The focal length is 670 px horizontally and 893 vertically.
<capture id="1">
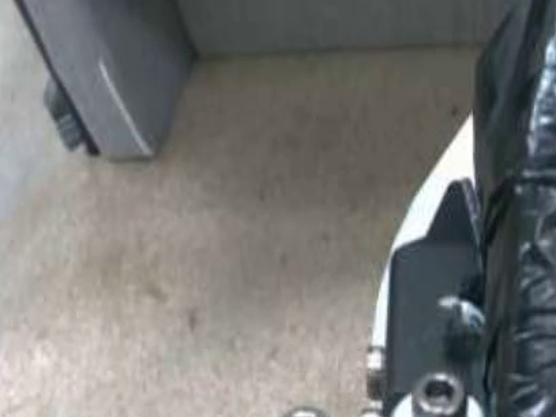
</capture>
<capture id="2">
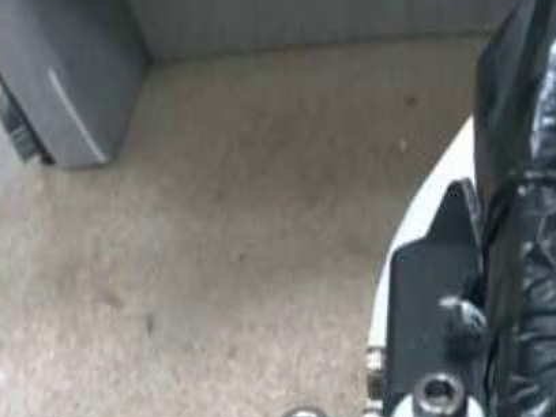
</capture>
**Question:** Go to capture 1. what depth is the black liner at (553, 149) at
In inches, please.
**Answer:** approx. 3.3 in

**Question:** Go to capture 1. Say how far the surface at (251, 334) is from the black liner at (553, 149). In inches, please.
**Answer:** approx. 17.2 in

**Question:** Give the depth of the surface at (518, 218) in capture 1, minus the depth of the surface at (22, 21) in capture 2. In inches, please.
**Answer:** -19.0 in

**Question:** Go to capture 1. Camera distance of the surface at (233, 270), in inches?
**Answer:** approx. 21.6 in

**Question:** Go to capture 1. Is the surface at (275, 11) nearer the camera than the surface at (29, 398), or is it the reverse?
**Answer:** the surface at (29, 398)

